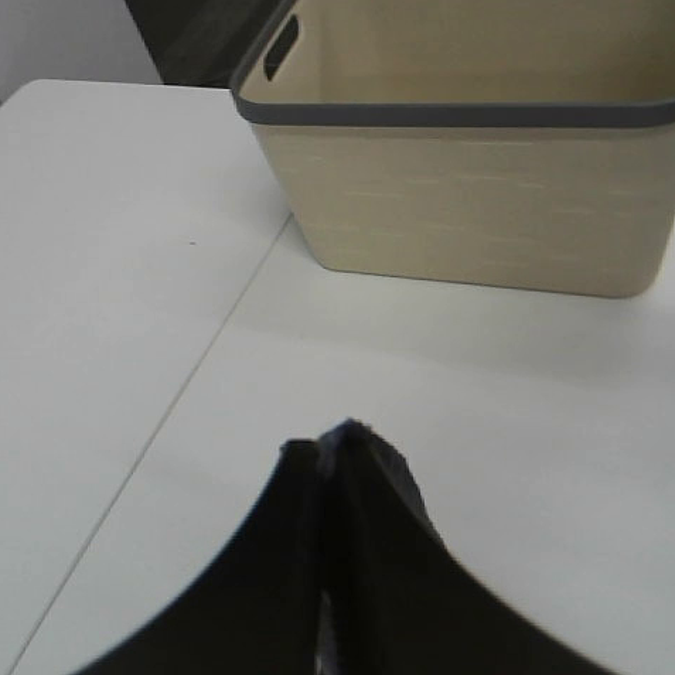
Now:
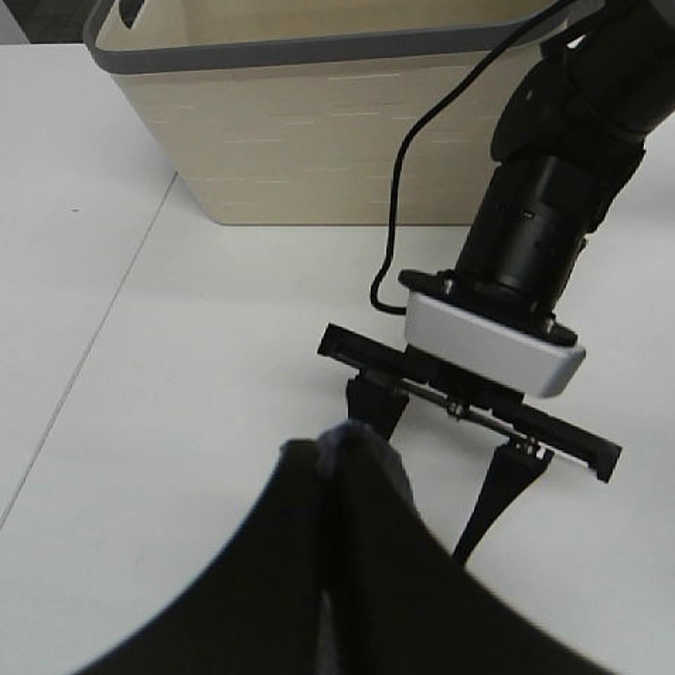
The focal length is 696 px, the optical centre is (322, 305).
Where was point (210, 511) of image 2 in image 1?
hidden
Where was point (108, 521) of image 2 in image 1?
[195, 550]
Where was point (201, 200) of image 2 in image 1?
[315, 245]
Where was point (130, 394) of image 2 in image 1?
[228, 426]
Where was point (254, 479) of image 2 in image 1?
hidden
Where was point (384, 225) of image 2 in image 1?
[494, 286]
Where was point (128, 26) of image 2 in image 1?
[269, 79]
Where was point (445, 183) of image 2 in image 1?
[564, 252]
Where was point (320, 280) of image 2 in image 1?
[424, 336]
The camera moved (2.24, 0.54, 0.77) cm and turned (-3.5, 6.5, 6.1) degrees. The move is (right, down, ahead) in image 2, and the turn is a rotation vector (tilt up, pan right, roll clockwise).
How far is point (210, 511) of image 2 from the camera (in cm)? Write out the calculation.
Same point in image 1: hidden, so can't triangulate
Depth ≈ 52.1 cm
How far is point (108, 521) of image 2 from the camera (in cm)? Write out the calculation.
Same point in image 1: (195, 550)
Lens distortion: small
With the camera's turn undone = (195, 550) rotated by (3.5, -6.5, -6.1) degrees = (140, 525)
Parallax in x = 140 - 108 = 32 px
Pixels from centre = 140 - 322 = -182 px
Depth = (focal length * move right - pixels from centre * move ahead) / parallax = (696 * 2.24 - (-182) * 0.77) / 32 = (1559.04 - (-140.14)) / 32 = 1699.18 / 32 = 53.1 cm
